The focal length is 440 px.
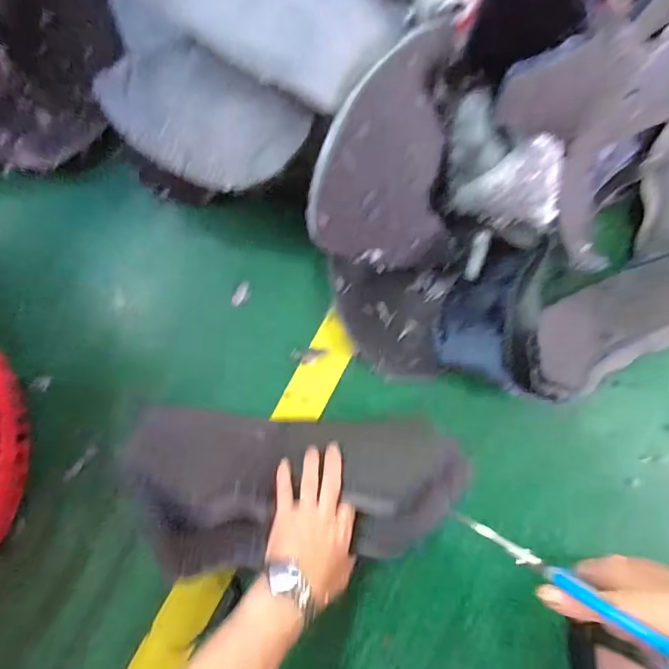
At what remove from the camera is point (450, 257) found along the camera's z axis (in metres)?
0.50

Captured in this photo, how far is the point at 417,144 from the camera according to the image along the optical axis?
422 mm

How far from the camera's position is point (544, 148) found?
42.9cm

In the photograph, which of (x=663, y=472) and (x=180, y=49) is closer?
(x=180, y=49)

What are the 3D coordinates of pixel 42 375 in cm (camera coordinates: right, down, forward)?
(-31.9, 4.5, 48.3)

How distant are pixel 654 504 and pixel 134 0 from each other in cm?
73.1

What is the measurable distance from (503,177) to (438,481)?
315 mm

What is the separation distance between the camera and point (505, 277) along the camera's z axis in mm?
449

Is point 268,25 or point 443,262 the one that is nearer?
point 268,25

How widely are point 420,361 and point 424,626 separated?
0.28 m

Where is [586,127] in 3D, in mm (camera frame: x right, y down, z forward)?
(245, -201, 431)

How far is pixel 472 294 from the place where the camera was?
46.4 centimetres

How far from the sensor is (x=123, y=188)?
0.52 m

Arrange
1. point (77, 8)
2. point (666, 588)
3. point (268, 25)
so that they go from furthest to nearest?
1. point (77, 8)
2. point (268, 25)
3. point (666, 588)

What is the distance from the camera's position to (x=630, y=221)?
0.55 meters

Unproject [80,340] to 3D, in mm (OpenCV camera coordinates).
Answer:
(-286, 6, 500)

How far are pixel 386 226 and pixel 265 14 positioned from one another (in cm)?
21.1

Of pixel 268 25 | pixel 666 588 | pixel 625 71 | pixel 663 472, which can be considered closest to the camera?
pixel 666 588

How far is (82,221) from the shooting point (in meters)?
0.53

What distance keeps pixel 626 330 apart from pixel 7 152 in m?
0.73

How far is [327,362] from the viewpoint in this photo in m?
0.50

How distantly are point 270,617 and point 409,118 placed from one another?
0.44 meters
